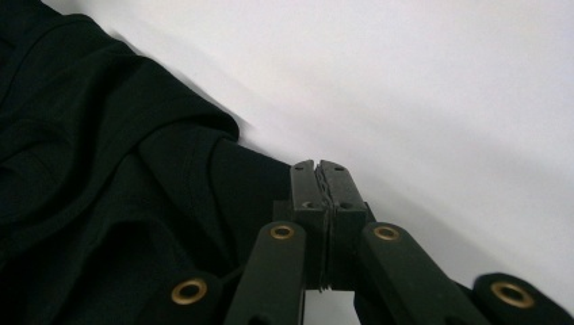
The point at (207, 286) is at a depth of 5.7 cm.
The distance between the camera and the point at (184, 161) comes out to 16.4 cm.
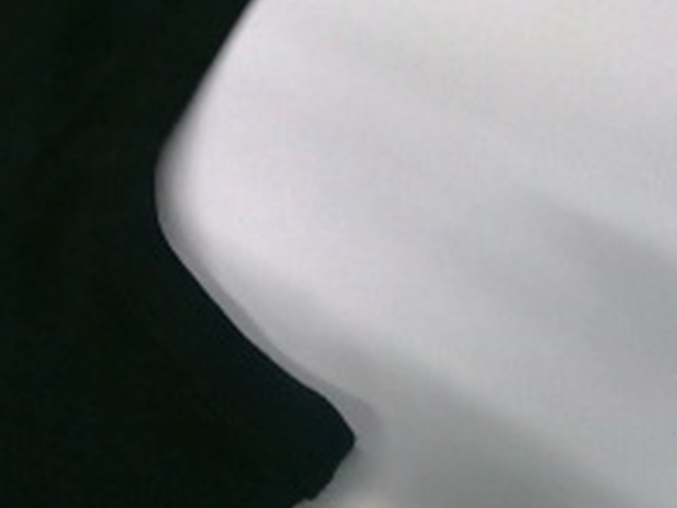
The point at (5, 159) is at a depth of 18.8 cm.
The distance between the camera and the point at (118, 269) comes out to 17.1 cm.
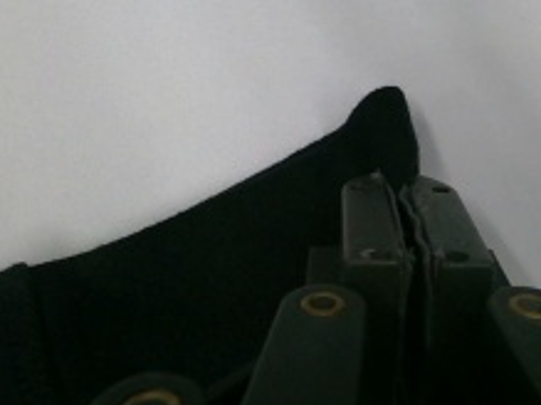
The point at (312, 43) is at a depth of 12.0 cm.
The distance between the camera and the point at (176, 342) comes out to 9.2 cm.
